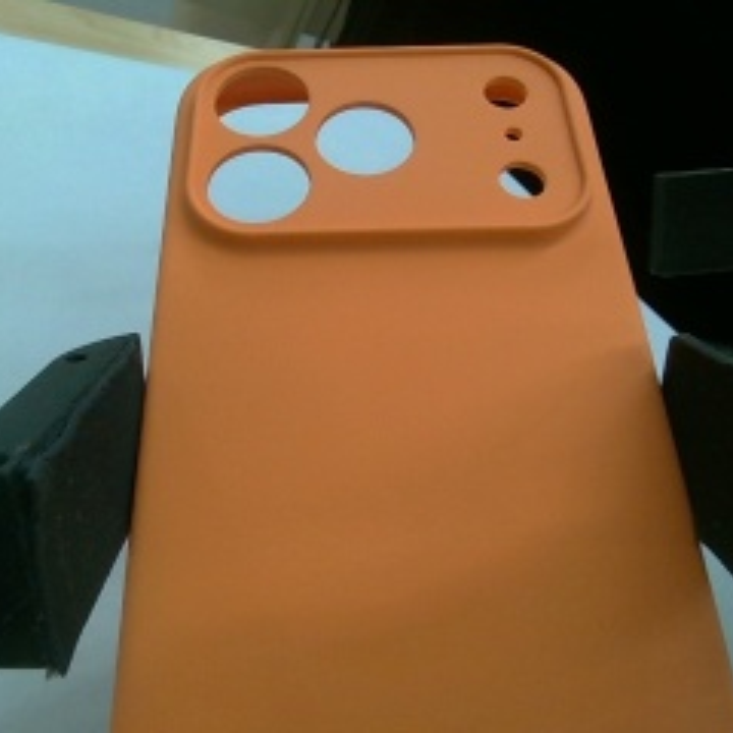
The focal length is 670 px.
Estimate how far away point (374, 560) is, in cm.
7.5
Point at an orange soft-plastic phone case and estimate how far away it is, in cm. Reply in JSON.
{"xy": [416, 557], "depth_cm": 7.5}
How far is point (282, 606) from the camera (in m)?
0.07
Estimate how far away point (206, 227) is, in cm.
9.3
